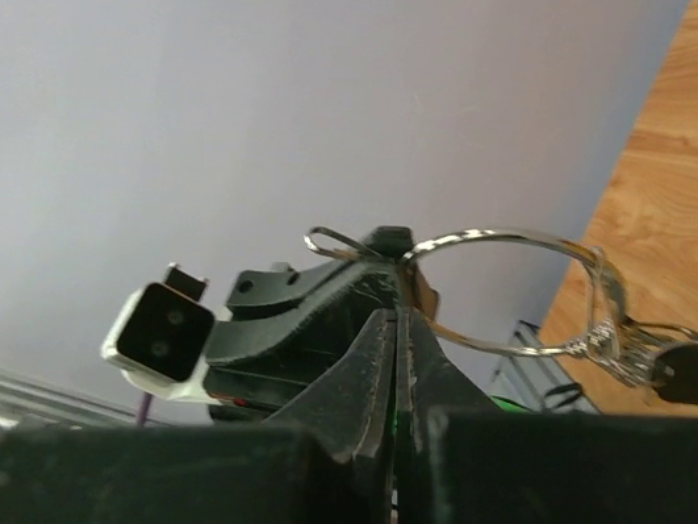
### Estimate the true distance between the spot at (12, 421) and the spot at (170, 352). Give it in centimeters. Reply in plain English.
It comes to 57.2 cm.

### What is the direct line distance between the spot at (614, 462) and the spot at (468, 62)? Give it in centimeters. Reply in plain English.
Roughly 67.2 cm in a straight line.

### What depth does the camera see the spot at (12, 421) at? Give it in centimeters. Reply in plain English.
I'd say 73.2 cm.

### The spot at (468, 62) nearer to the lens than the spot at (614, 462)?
no

